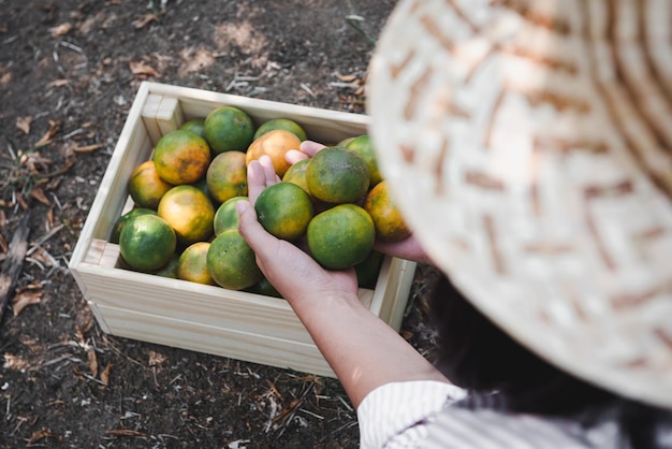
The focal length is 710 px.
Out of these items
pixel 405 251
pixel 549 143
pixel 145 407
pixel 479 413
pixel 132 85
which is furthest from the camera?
pixel 132 85

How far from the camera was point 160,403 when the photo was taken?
287 cm

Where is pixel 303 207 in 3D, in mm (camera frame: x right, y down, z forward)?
(-101, -51, 2180)

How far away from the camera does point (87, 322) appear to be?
3.05m

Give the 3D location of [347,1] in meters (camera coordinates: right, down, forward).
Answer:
(0.06, -1.24, 3.95)

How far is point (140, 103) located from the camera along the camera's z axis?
2.63 metres

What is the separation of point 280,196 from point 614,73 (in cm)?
131

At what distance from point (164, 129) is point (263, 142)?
1.52 feet

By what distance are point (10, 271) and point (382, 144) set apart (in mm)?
2586

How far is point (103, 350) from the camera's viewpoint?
2.98m

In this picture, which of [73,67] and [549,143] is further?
[73,67]

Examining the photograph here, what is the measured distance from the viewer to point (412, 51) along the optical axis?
111 cm

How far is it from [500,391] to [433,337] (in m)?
1.67

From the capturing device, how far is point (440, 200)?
1.06 metres

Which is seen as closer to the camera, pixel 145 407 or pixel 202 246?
pixel 202 246

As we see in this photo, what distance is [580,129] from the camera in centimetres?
102

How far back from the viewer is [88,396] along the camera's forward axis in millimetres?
2885

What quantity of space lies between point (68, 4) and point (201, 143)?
200 cm

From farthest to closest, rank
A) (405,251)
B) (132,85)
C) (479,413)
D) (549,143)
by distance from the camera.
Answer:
(132,85) > (405,251) > (479,413) > (549,143)

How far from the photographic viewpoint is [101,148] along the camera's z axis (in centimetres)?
350

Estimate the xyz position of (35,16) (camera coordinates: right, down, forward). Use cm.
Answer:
(-167, -115, 394)

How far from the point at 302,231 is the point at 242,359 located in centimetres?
90

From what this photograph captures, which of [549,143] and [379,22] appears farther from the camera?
[379,22]
